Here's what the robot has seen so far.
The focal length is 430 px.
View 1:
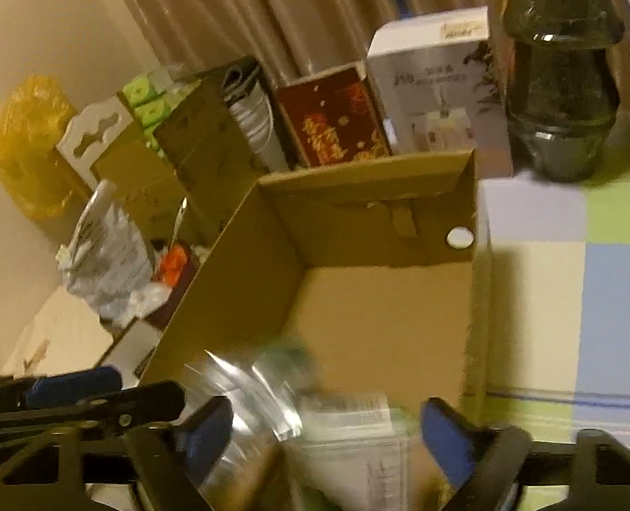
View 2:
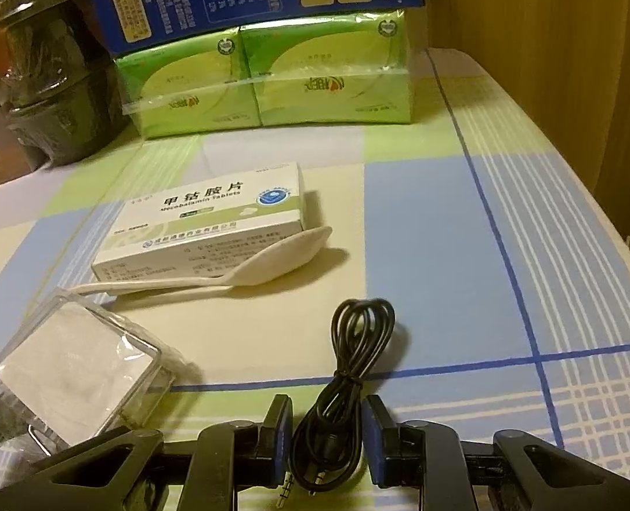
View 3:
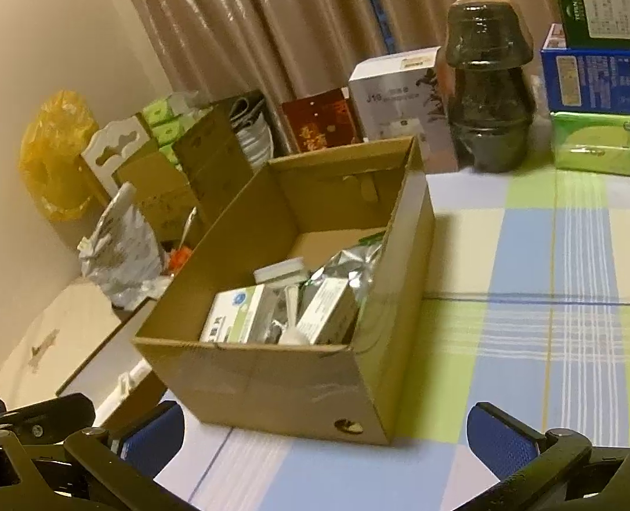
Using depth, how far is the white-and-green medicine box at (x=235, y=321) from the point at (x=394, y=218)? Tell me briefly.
Just about 18.6 cm.
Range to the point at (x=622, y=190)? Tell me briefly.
The depth is 48.6 cm.
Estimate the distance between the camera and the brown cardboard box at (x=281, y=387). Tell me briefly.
Approximately 31.7 cm.
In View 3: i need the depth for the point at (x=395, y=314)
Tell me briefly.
About 35.7 cm.
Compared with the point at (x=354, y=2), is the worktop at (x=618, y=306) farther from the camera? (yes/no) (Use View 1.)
No
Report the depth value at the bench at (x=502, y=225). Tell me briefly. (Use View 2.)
23.6 cm.
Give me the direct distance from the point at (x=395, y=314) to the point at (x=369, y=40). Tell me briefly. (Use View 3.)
I'd say 143.5 cm.
